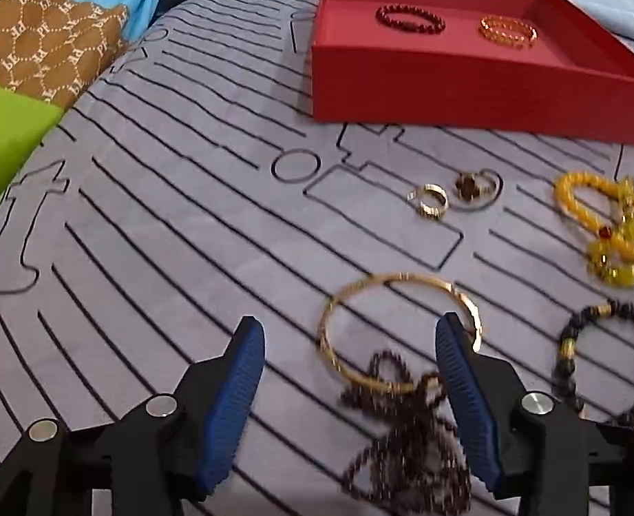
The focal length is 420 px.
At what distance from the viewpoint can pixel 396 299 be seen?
0.168m

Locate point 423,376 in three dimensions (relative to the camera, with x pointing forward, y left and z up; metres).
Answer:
(0.143, -0.037, -0.043)

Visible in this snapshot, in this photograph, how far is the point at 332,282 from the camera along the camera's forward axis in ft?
0.568

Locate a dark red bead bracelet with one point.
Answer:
(409,18)

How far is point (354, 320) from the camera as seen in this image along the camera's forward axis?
0.163m

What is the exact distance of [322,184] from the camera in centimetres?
20.8

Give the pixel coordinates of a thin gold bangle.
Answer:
(399, 341)

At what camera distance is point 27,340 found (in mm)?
151

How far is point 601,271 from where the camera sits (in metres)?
0.169

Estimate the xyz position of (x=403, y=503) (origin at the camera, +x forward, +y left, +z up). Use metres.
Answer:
(0.119, -0.026, -0.080)

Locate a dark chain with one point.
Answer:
(409, 448)

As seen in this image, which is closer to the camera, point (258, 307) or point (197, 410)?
point (197, 410)

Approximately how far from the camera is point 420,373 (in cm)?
14.8

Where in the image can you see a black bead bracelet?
[613,358]

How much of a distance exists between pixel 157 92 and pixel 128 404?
21.3 cm

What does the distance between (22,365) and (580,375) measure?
22.9cm

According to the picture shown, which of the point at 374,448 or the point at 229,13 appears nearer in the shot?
the point at 374,448

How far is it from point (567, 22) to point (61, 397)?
0.469m

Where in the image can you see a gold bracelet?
(507, 31)

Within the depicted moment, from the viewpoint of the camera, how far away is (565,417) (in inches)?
2.71

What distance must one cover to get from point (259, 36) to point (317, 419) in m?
0.309

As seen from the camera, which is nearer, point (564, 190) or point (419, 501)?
point (419, 501)

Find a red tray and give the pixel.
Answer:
(485, 96)
